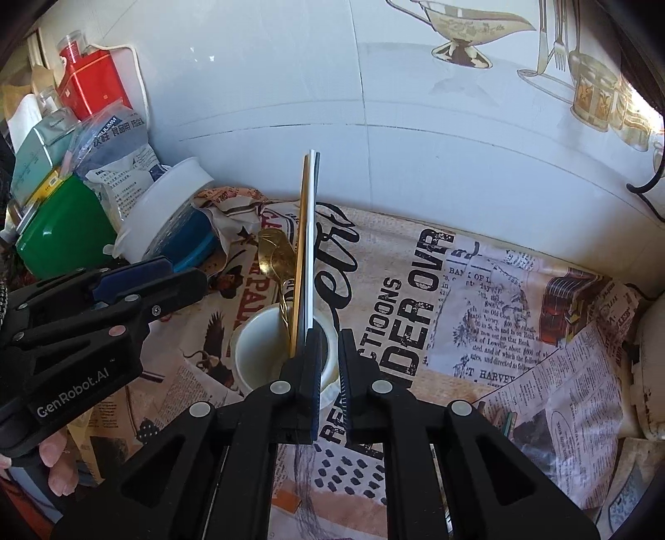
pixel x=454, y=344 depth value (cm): 26
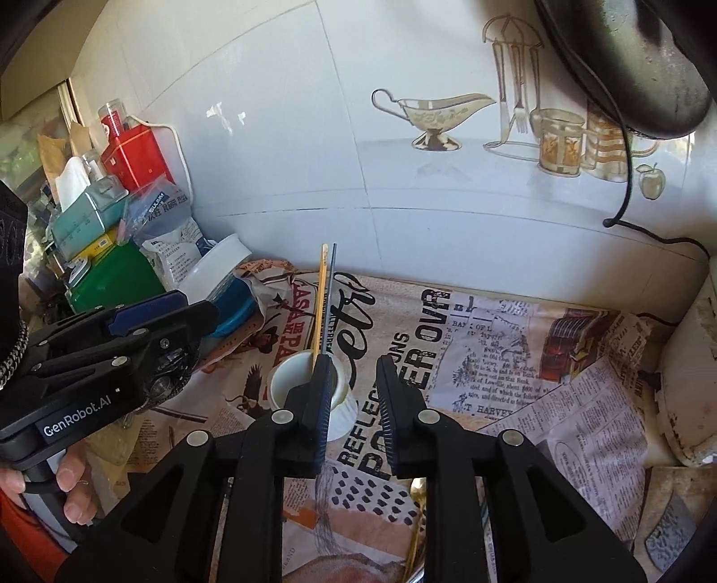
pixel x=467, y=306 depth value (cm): 37
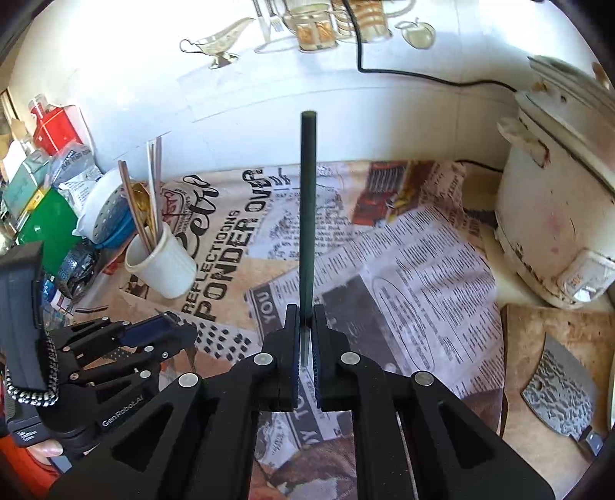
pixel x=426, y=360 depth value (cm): 21
